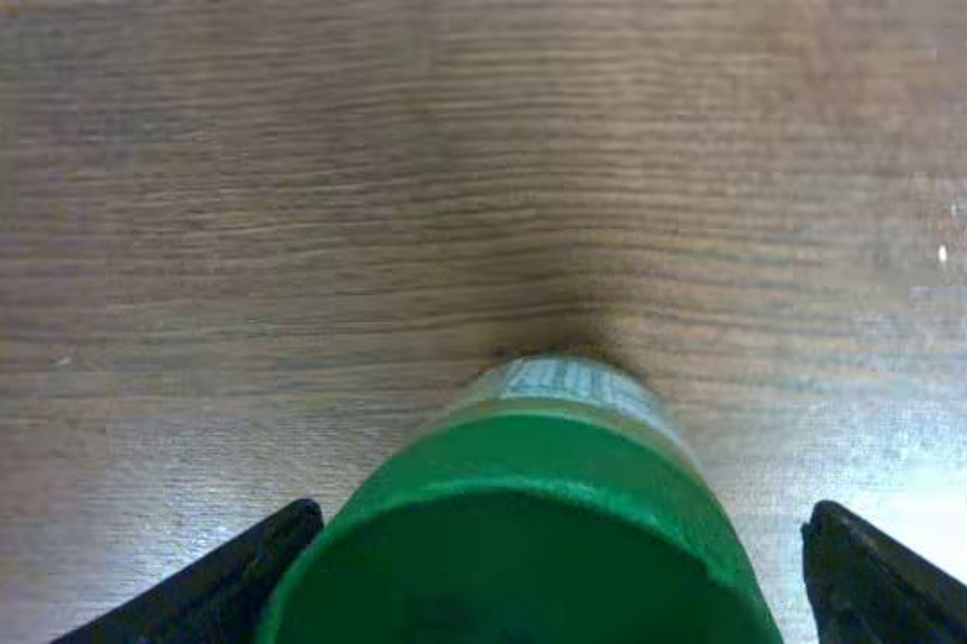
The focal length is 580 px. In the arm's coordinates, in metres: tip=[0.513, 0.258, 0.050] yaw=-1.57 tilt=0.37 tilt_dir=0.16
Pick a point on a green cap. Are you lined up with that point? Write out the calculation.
Green cap: pixel (530, 539)
Spot straight below the gripper: (557, 532)
Gap right in the image ≈ -0.001 m
Gap up in the image ≈ 0.013 m
Image right, in the arm's axes = (cos(yaw), sin(yaw)) = (cos(-1.57), sin(-1.57)) = (0.001, -1.000)
Image up, in the arm's axes = (-sin(yaw), cos(yaw)) = (1.000, 0.001)
Move = gap right * image right + gap up * image up = -0.001 * (0.001, -1.000) + 0.013 * (1.000, 0.001) = (0.013, 0.001) m
Target = tip + move = (0.513, 0.258) + (0.013, 0.001) = (0.526, 0.259) m
Distance to move = sqrt(0.013^2 + 0.001^2) = 0.013 m
Lined up (within 0.02 m)? 0.013 < 0.02, so yes
